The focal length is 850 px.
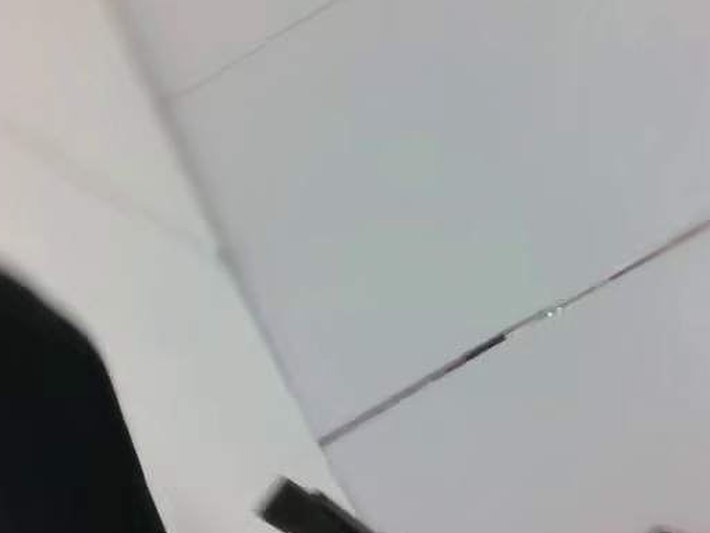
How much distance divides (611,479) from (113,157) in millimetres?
429

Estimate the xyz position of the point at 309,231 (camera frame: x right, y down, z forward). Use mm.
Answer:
(-38, -29, 716)

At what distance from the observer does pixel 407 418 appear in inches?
26.57

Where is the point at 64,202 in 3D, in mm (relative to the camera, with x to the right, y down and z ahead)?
(-160, -35, 470)

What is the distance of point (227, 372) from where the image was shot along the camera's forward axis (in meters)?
0.576

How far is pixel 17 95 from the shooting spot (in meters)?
0.480

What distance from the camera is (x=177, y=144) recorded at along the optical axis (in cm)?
75.2

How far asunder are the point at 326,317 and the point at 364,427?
9.5 centimetres

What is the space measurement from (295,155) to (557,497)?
35.0 cm

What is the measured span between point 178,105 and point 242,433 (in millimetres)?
346

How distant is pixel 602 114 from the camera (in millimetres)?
671

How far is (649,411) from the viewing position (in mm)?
634

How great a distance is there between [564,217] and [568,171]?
0.037m

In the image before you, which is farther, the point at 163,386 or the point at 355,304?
the point at 355,304

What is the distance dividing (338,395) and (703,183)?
0.325 meters

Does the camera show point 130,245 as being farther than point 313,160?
No

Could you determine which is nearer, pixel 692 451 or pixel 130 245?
pixel 130 245

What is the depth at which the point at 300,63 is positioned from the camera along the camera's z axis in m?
0.740

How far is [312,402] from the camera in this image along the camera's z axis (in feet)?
2.272

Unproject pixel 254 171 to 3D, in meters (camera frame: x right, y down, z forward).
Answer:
(-0.087, -0.082, 0.736)

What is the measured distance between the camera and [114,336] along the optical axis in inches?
17.38
